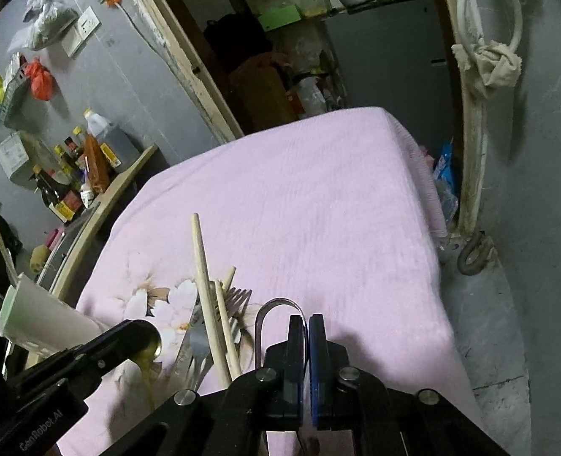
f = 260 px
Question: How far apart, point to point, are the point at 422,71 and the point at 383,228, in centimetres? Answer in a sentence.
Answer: Between the point at 422,71 and the point at 383,228, the distance is 95.5 cm.

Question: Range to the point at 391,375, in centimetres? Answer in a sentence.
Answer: Relative to the camera, the point at 391,375 sits at a depth of 11.2 cm.

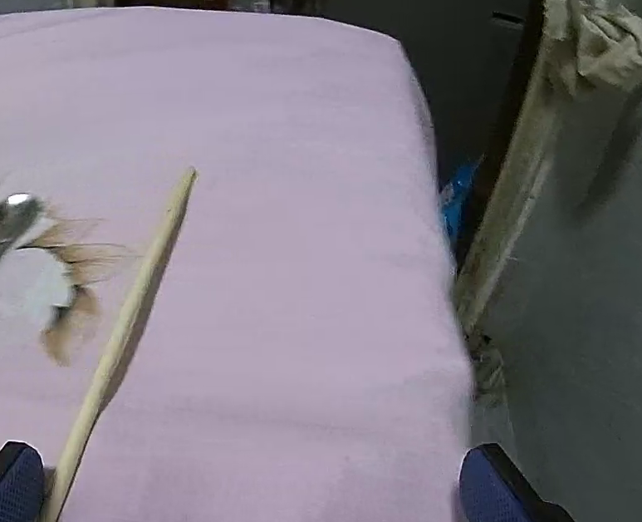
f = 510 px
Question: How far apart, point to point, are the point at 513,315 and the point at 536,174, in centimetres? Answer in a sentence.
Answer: Between the point at 513,315 and the point at 536,174, the distance is 33.4 cm.

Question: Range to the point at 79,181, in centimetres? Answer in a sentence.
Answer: Relative to the camera, the point at 79,181 sits at a depth of 20.0 cm.

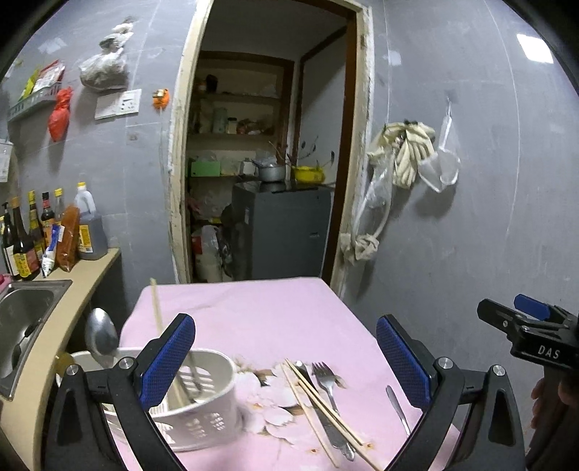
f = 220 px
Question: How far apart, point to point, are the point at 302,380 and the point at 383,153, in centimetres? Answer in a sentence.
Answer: Between the point at 302,380 and the point at 383,153, the distance is 79.7 cm.

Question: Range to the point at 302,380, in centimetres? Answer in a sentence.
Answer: Relative to the camera, the point at 302,380 sits at a depth of 29.3 cm.

